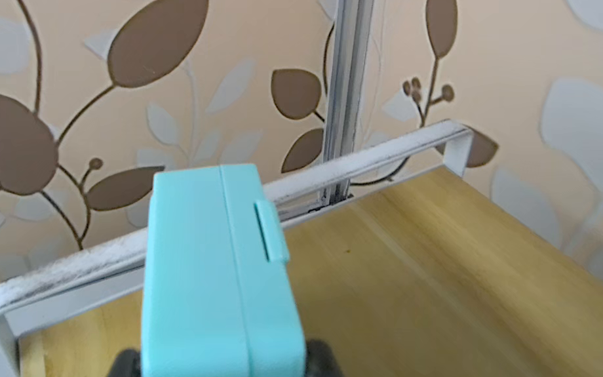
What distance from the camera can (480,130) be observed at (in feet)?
1.577

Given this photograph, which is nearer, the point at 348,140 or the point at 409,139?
the point at 409,139

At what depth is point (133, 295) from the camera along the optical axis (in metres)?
0.165

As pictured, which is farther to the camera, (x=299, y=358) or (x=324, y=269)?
(x=324, y=269)

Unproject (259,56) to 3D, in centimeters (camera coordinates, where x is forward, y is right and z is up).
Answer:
(55.6, -5.6, 16.1)

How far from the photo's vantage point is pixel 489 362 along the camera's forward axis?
161 mm

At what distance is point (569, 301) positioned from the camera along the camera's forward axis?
18.3cm

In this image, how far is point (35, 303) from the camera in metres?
0.139

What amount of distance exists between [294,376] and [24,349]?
113mm

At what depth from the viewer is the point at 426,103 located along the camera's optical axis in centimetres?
53.1

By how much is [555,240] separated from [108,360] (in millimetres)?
413

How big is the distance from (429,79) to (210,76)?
10.05 inches

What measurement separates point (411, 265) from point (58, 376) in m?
0.132

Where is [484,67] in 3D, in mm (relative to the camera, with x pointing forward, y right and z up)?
(454, 170, 112)

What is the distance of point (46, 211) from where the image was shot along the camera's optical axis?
1.724 ft

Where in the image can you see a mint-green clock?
[216,257]

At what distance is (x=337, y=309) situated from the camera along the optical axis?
0.168 m

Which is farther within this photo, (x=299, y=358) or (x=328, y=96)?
(x=328, y=96)
